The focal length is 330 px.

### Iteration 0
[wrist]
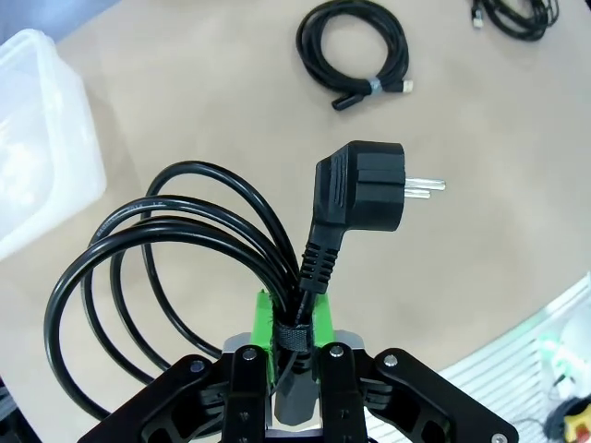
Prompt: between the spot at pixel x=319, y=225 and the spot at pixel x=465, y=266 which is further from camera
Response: the spot at pixel x=465, y=266

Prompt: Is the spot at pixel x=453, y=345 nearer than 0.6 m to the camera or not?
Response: yes

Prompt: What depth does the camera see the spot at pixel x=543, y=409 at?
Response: 0.528 m

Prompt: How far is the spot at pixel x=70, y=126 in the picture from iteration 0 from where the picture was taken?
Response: 0.264 m


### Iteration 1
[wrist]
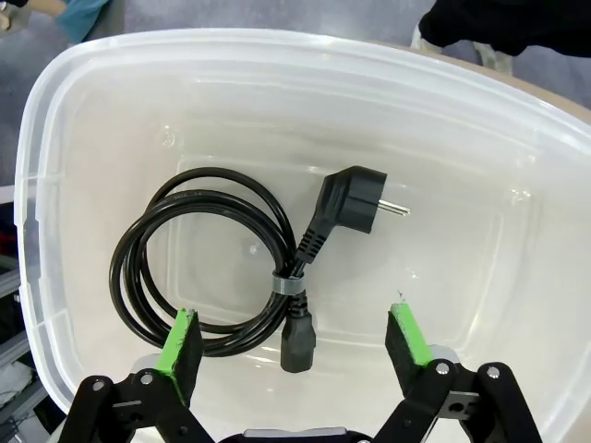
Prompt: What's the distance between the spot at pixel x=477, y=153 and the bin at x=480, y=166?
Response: 0.018 m


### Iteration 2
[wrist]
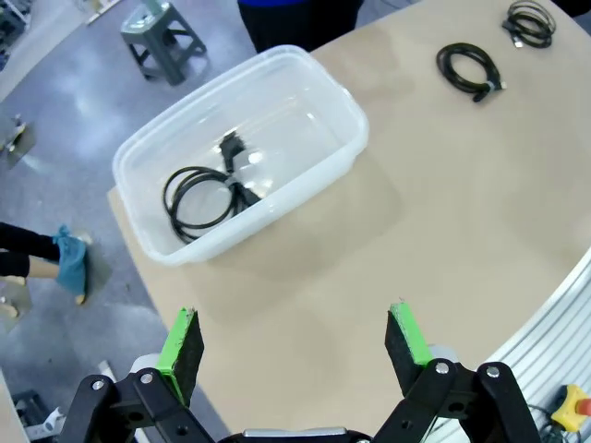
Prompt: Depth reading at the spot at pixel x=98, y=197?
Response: 1.646 m

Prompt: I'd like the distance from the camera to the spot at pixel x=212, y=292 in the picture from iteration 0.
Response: 0.354 m

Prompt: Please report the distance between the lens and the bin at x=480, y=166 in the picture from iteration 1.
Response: 0.195 m

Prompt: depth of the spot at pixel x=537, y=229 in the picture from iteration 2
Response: 0.438 m

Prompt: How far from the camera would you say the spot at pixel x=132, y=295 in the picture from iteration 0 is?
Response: 0.354 m

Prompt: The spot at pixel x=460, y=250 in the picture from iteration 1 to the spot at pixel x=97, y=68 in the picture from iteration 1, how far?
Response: 0.251 m

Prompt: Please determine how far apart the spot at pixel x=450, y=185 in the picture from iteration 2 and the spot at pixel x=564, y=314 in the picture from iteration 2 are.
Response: 0.407 m

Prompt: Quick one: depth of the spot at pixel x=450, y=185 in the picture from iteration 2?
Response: 0.479 m

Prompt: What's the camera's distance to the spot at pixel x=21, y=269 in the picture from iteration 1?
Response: 0.133 m

